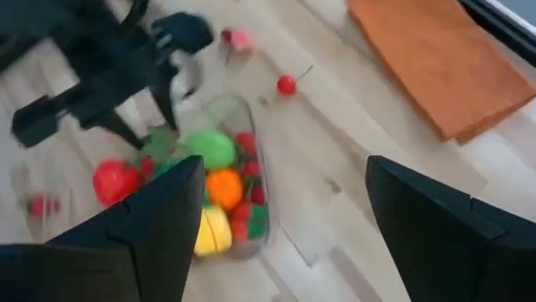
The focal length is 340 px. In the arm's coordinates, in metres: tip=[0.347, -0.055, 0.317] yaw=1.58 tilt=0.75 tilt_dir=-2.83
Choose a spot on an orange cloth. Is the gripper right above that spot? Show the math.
Orange cloth: at (467, 88)
Spot straight below the gripper: (346, 220)
Error right in the image ≈ 0.154 m
Error up in the image ≈ 0.149 m
Image right, in the arm's axes = (cos(yaw), sin(yaw)) = (cos(1.58), sin(1.58)) = (-0.009, 1.000)
Image up, in the arm's axes = (-sin(yaw), cos(yaw)) = (-1.000, -0.009)
Move = error right · image right + error up · image up = 0.154 · (-0.009, 1.000) + 0.149 · (-1.000, -0.009) = (-0.150, 0.153) m
New position = tip + move = (0.347, -0.055) + (-0.150, 0.153) = (0.197, 0.098) m
Length of the move = √((-0.150)² + 0.153²) = 0.214 m
Lined up (within 0.02 m)? 0.214 ≥ 0.02, so no
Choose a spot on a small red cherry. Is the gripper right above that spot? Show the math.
Small red cherry: at (286, 82)
Spot straight below the gripper: (346, 220)
Error right in the image ≈ -0.063 m
Error up in the image ≈ 0.175 m
Image right, in the arm's axes = (cos(yaw), sin(yaw)) = (cos(1.58), sin(1.58)) = (-0.009, 1.000)
Image up, in the arm's axes = (-sin(yaw), cos(yaw)) = (-1.000, -0.009)
Move = error right · image right + error up · image up = -0.063 · (-0.009, 1.000) + 0.175 · (-1.000, -0.009) = (-0.174, -0.065) m
New position = tip + move = (0.347, -0.055) + (-0.174, -0.065) = (0.173, -0.120) m
Length of the move = √((-0.174)² + (-0.065)²) = 0.186 m
Lined up (within 0.02 m)? 0.186 ≥ 0.02, so no
